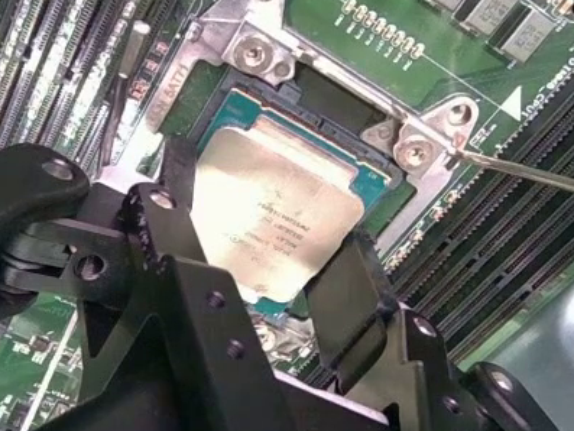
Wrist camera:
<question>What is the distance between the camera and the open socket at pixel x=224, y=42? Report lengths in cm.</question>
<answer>13.3 cm</answer>
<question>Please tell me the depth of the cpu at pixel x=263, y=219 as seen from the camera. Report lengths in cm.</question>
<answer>14.7 cm</answer>
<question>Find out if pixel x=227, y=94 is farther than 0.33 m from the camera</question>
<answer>no</answer>
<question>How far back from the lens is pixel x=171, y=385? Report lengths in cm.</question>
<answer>7.5 cm</answer>
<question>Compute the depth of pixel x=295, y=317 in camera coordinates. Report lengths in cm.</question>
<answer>17.4 cm</answer>
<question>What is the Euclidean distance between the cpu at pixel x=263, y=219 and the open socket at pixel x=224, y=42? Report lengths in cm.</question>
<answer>4.4 cm</answer>
